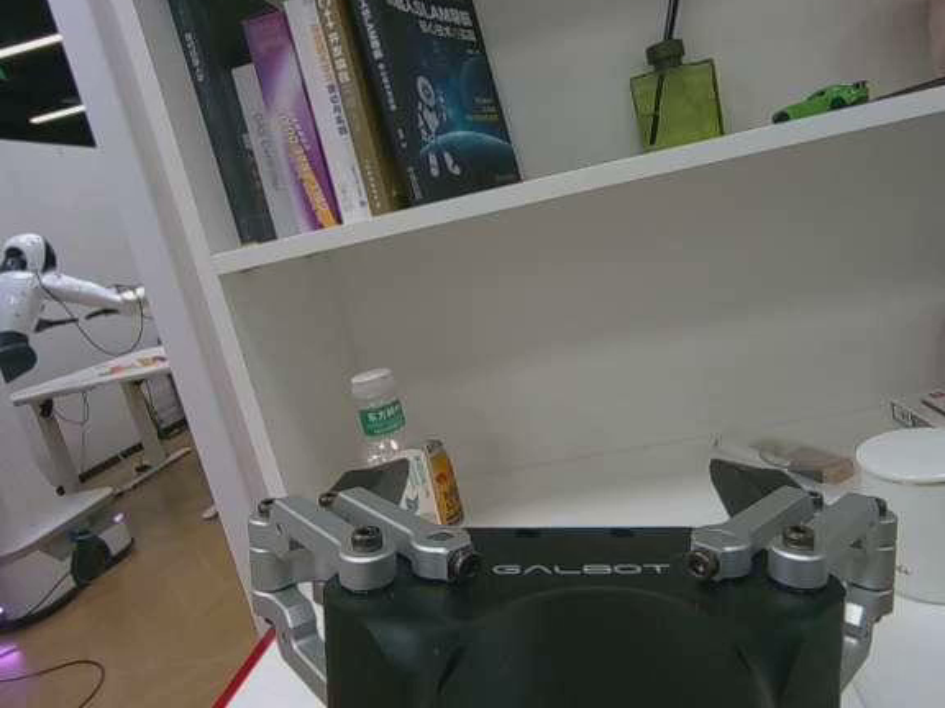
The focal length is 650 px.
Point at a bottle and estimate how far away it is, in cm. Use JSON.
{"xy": [676, 97], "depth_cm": 67.8}
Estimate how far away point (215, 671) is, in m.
1.786
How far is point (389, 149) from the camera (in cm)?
58.3
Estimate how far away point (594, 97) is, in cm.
71.9
